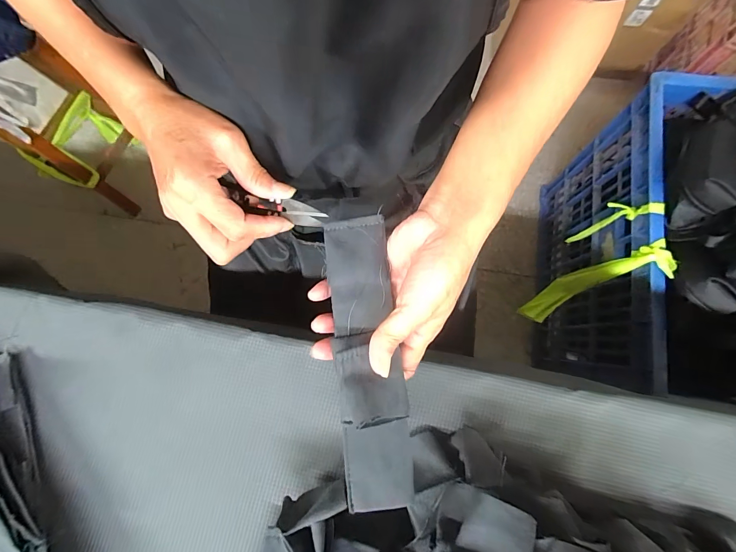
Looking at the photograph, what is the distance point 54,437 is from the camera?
311 mm

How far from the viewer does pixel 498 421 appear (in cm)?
30.3

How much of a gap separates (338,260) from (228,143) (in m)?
0.105

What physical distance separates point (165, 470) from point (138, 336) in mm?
125

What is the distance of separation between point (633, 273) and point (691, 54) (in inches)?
43.15

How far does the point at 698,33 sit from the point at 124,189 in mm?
2107

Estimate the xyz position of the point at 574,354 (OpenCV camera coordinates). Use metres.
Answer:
(0.561, 0.213, 0.939)

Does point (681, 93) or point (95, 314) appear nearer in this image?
point (95, 314)

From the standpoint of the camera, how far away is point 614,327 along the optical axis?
0.710 meters

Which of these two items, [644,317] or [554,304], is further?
[554,304]

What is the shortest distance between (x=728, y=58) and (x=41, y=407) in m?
1.701

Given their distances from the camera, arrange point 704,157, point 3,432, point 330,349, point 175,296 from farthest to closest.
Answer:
point 175,296, point 704,157, point 3,432, point 330,349

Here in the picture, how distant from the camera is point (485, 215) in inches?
8.81

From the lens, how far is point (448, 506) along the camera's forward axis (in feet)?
0.805

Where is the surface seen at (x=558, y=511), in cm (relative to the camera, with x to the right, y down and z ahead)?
(12.3, 15.2, 22.4)

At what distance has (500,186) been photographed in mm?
226

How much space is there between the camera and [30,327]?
325 millimetres

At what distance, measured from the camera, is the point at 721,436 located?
11.69 inches

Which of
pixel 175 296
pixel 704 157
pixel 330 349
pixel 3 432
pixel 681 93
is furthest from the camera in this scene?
pixel 175 296

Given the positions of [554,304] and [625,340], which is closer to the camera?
[625,340]

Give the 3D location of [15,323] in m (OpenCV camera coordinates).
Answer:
(-0.333, 0.045, 0.327)

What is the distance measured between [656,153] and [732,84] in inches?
9.32

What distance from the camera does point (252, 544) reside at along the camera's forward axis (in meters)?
0.302
